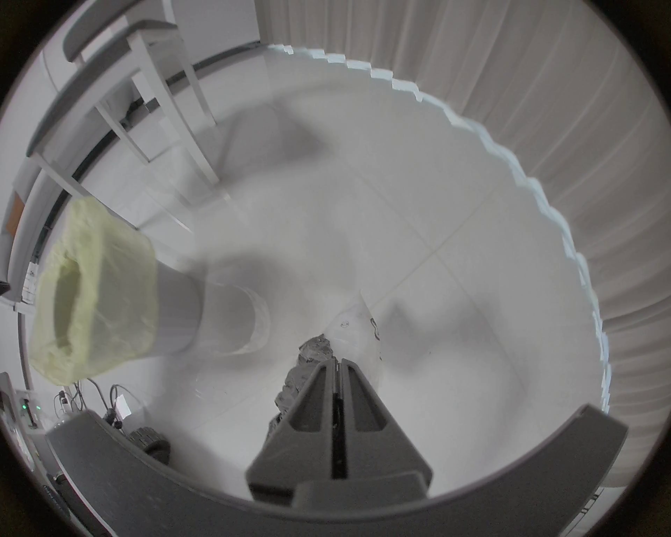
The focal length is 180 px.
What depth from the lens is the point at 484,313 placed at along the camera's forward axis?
34.0 centimetres

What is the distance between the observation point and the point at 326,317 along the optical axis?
333 mm

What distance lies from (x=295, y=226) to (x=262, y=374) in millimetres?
307

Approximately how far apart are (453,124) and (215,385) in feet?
3.847

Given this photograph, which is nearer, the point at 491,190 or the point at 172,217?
the point at 172,217

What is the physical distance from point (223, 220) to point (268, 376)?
1.178 feet

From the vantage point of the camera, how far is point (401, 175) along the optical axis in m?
0.441

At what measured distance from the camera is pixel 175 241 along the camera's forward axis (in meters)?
0.367

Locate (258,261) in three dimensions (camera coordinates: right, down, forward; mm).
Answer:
(-160, -15, 358)

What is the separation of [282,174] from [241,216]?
0.503ft

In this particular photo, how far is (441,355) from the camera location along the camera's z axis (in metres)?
0.315

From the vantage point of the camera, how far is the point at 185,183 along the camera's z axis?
0.422 m

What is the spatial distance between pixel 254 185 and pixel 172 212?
263mm

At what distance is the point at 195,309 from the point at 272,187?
0.327 meters

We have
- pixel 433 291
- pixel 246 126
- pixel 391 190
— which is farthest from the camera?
pixel 246 126

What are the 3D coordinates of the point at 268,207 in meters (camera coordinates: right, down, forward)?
(-0.157, -0.142, 0.397)

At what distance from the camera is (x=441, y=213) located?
411 mm

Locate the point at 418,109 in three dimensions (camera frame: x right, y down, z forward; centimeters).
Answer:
(35.6, -68.6, 58.1)

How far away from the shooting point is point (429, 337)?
12.79 inches

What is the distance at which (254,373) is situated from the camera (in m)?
0.295

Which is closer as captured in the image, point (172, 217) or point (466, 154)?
point (172, 217)

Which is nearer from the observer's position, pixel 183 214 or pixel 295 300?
pixel 295 300

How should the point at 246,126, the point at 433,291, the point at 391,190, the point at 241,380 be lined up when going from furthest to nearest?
the point at 246,126 → the point at 391,190 → the point at 433,291 → the point at 241,380
